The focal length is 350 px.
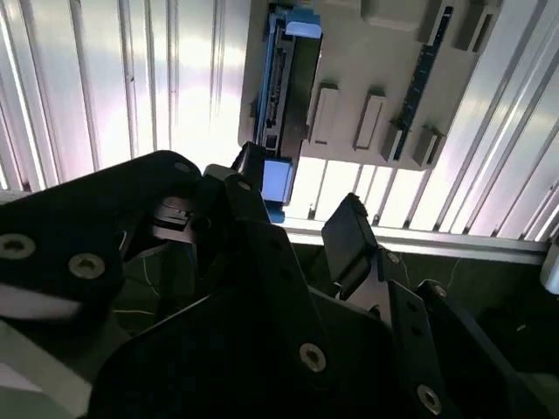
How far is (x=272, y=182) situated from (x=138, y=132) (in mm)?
208

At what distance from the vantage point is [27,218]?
0.068 meters

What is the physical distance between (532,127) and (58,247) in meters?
0.440

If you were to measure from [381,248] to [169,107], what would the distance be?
276 millimetres

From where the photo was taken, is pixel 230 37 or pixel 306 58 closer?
pixel 306 58

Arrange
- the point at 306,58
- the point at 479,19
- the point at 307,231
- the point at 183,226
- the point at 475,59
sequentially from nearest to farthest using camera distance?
the point at 183,226, the point at 306,58, the point at 479,19, the point at 475,59, the point at 307,231

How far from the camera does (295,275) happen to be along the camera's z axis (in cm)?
8.5

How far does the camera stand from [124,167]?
0.095 meters

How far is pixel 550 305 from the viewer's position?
141.2 centimetres

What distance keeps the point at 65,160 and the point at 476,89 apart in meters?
0.425

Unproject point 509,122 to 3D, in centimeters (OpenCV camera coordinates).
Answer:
(24.2, -8.8, 35.8)

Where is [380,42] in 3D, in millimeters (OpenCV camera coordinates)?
(90, -146, 304)

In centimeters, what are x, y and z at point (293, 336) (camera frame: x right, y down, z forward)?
(0.3, 2.5, 6.8)

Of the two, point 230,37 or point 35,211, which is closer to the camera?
point 35,211

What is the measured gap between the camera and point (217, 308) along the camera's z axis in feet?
0.253

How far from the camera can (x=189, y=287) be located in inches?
59.86

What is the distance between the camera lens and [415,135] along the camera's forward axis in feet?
1.151

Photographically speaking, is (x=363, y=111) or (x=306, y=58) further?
(x=363, y=111)

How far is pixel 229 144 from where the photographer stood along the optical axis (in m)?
0.358

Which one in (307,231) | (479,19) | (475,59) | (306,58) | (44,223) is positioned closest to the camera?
(44,223)

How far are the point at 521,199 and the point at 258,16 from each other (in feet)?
1.193

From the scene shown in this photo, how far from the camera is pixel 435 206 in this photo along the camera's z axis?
0.412 meters

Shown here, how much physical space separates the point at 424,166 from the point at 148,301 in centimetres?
151.2
